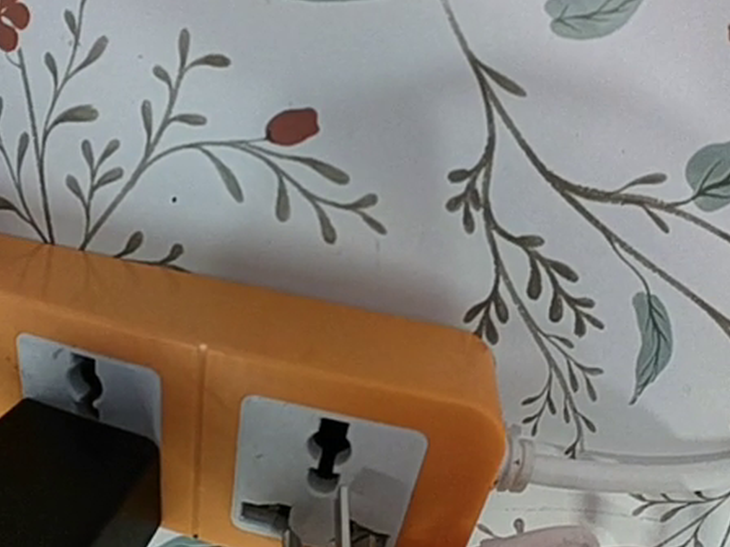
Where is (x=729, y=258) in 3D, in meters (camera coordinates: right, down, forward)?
(0.083, -0.005, 0.108)

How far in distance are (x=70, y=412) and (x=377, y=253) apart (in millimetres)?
72

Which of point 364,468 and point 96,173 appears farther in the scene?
point 96,173

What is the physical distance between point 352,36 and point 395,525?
9.6 centimetres

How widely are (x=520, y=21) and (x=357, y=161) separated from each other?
44 millimetres

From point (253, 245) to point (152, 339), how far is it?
34mm

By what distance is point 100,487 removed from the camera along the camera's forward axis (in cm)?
8.4

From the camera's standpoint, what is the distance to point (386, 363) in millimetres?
98

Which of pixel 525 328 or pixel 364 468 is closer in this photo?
pixel 364 468

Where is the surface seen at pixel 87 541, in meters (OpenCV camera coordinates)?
(-0.043, 0.041, 0.072)

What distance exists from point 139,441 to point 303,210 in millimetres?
58

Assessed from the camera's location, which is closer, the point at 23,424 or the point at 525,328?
the point at 23,424

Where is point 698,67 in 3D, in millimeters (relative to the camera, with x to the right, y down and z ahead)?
(71, -44, 98)

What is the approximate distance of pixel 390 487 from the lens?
9.7 centimetres

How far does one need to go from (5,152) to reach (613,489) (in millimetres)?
178

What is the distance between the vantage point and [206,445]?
0.323ft

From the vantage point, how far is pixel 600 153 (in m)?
0.106

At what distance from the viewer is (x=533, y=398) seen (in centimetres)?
12.2

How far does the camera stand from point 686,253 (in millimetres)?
109

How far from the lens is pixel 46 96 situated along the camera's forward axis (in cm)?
11.4

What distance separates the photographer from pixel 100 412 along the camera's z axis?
0.099 metres
